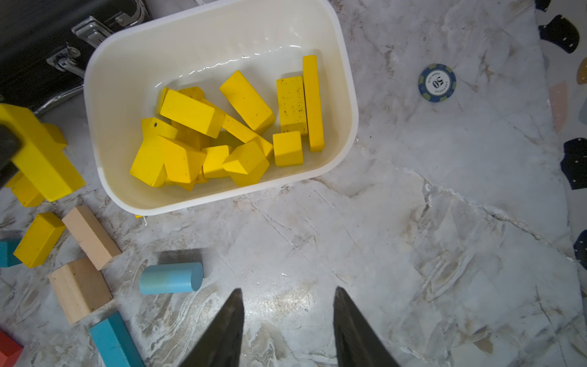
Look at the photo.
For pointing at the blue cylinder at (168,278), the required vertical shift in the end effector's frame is down.
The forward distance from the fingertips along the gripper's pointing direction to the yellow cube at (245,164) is 12.0 cm.
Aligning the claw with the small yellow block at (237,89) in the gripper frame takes 5.7 cm left and 7.2 cm up.
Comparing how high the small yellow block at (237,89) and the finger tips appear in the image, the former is higher.
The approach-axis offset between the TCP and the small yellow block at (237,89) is 17.3 cm.
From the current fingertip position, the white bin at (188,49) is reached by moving 10.9 cm left, 10.9 cm up and 19.1 cm forward.
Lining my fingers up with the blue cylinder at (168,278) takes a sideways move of 13.5 cm left.
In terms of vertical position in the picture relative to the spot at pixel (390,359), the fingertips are further up.
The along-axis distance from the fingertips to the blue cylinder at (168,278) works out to 9.6 cm.
